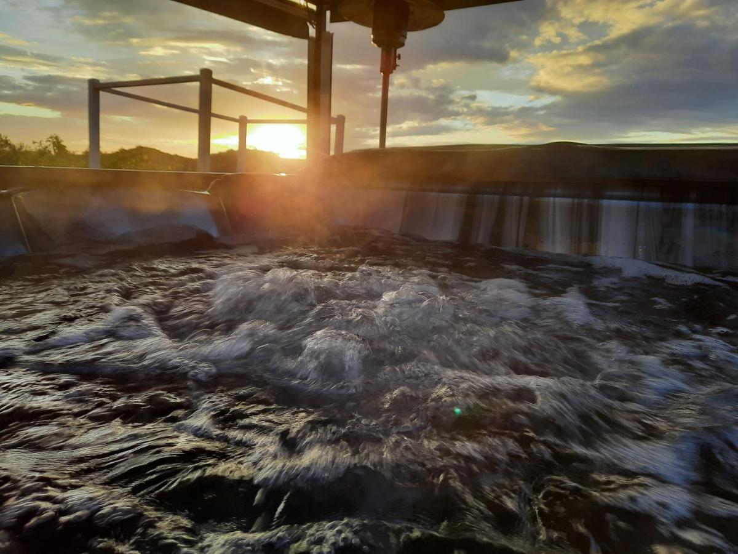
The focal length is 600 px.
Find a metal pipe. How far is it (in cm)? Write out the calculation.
Location: (167, 104)
Edges: (104, 90), (237, 121)
Size in pixels = sqrt((237 - 104)^2 + (121 - 90)^2) = 137 px
Physical size: about 89.8 cm
Distance = focal length * physical size / size in pixels = 600 * 89.8 / 137 = 393.3 cm
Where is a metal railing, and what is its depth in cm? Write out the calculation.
Location: (200, 111)
Edges: (87, 106), (344, 124)
Size in pixels = sqrt((344 - 87)^2 + (124 - 106)^2) = 258 px
Physical size: about 168.5 cm
Distance = focal length * physical size / size in pixels = 600 * 168.5 / 258 = 391.9 cm
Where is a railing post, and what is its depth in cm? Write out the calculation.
Location: (204, 120)
Edges: (203, 170), (206, 69)
Size in pixels = sqrt((206 - 203)^2 + (170 - 69)^2) = 101 px
Physical size: about 64.8 cm
Distance = focal length * physical size / size in pixels = 600 * 64.8 / 101 = 385.0 cm
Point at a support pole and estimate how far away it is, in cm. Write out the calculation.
Location: (318, 87)
Edges: (317, 159), (321, 3)
Size in pixels = sqrt((321 - 317)^2 + (159 - 3)^2) = 156 px
Physical size: about 104.1 cm
Distance = focal length * physical size / size in pixels = 600 * 104.1 / 156 = 400.4 cm
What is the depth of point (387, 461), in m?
1.327
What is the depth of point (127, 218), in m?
2.477
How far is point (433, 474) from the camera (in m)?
1.307
